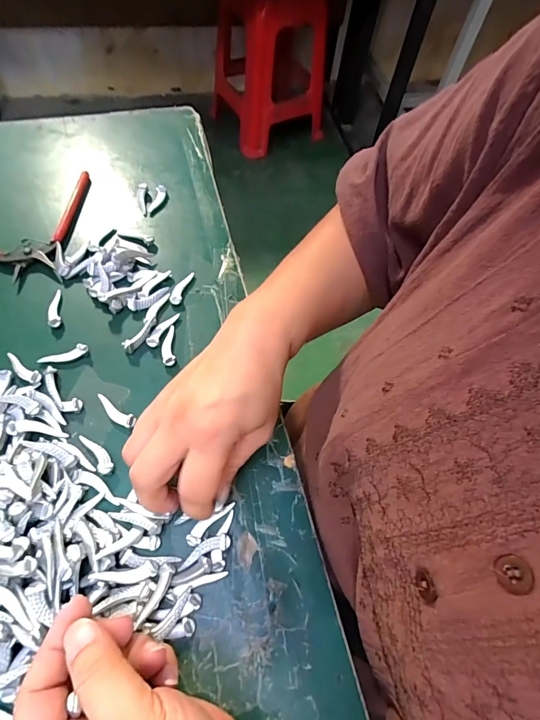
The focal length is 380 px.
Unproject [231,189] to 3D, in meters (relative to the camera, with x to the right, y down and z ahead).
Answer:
(-0.150, -0.641, 1.527)

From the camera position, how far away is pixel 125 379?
30.6 cm

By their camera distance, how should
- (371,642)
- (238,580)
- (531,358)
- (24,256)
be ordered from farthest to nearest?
(24,256) > (238,580) > (371,642) > (531,358)

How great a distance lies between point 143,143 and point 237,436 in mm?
404

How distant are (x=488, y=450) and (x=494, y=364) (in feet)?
0.119

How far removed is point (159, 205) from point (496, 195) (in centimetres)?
32.2

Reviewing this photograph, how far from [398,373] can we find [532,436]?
2.57 inches

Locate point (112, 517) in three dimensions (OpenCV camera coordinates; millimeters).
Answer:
(-107, 108, 245)

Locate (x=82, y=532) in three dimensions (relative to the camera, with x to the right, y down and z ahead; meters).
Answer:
(-0.120, 0.111, 0.231)

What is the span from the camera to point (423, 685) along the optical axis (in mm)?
153

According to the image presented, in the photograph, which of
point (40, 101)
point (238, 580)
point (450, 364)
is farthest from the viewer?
point (40, 101)

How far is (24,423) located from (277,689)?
9.58 inches

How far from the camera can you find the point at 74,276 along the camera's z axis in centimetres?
35.2

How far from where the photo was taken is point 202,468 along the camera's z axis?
0.209 meters

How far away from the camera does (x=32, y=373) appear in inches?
11.74

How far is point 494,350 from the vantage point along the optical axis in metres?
0.164

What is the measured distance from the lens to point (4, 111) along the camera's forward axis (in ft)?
5.130

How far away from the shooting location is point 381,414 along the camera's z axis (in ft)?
0.650

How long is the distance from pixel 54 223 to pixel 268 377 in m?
0.295

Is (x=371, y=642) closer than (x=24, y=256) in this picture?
Yes

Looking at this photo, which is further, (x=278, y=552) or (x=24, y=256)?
(x=24, y=256)

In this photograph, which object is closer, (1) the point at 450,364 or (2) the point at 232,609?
(1) the point at 450,364

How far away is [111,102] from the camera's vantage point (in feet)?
5.758
